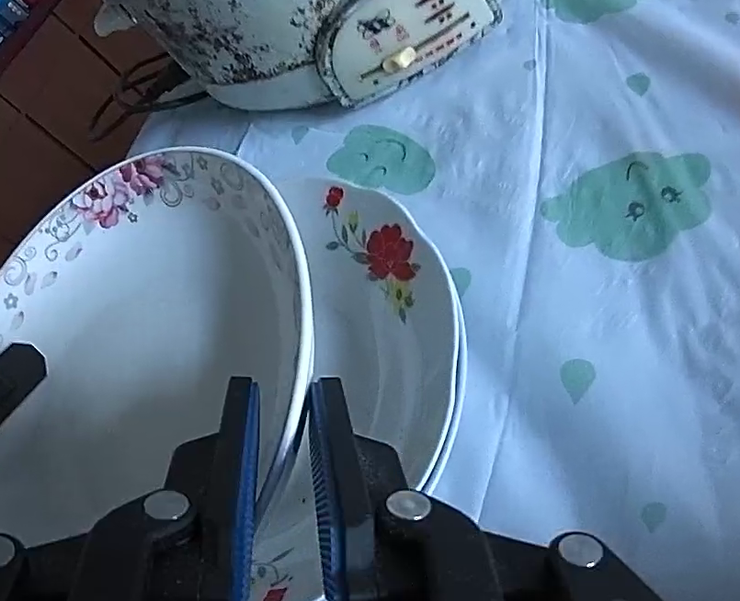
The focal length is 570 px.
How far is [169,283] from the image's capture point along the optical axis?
19.0 centimetres

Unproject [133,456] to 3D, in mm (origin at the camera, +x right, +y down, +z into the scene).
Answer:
(-77, 54, 172)

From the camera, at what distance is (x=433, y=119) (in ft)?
0.86

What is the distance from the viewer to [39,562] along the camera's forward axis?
2.60 inches

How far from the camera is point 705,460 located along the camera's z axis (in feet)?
0.46

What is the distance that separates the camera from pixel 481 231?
0.708ft

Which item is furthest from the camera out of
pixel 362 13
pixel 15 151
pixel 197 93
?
pixel 15 151

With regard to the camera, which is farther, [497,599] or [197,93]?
[197,93]

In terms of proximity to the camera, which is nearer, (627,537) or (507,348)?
(627,537)

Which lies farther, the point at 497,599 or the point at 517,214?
the point at 517,214

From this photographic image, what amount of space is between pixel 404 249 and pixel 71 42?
2088mm

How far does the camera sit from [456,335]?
16.0cm

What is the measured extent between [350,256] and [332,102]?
0.14 m

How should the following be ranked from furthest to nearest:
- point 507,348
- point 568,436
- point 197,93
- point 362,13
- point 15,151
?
point 15,151, point 197,93, point 362,13, point 507,348, point 568,436

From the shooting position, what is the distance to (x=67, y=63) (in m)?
1.71

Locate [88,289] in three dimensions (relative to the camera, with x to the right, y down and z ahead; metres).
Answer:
(-0.112, -0.003, 0.208)

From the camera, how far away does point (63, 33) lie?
1.68m

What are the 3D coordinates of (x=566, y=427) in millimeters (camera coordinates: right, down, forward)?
(62, 40, 166)

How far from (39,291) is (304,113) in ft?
0.59

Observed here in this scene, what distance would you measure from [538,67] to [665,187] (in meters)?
0.09

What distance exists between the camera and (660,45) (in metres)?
0.21

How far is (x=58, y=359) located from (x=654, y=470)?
0.716 feet
